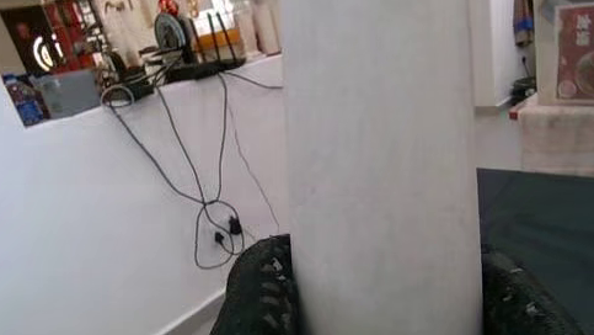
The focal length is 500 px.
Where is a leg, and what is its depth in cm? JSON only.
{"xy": [381, 258], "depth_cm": 7.3}
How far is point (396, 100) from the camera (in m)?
0.071
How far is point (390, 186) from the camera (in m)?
0.072
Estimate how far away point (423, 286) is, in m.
0.074
